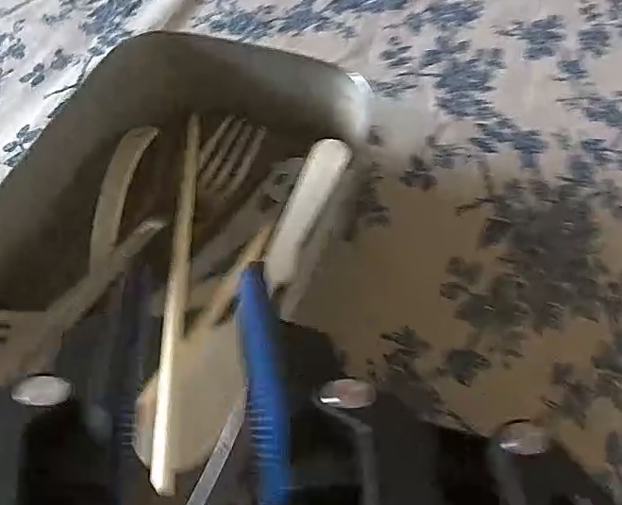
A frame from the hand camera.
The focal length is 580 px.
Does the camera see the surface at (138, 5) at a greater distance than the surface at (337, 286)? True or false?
true

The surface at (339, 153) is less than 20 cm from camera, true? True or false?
false

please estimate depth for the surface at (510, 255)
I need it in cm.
The camera is 25.2 cm from the surface at (510, 255).

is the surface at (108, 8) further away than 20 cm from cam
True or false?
true

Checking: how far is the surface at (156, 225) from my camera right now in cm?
The surface at (156, 225) sits about 23.4 cm away.

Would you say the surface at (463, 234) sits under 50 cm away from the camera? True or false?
true

